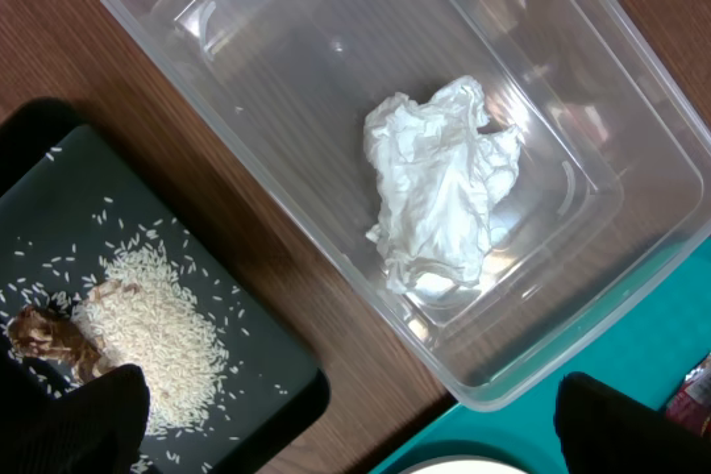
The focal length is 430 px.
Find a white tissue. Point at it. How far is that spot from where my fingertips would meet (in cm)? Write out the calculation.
Where the fingertips would meet: at (349, 389), depth ~ 9.5 cm
White tissue: at (448, 170), depth ~ 26.1 cm
Ahead = object depth - fingertip depth = 26.1 - 9.5 = 16.6 cm
Right of the fingertips ~ 5.8 cm
Down from the fingertips ~ -7.5 cm
Distance = sqrt(ahead**2 + right**2 + down**2) = sqrt(16.6**2 + 5.8**2 + (-7.5)**2) = 19.1 cm
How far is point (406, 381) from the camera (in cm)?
32.9
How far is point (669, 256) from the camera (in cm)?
22.1
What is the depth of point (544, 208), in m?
0.317
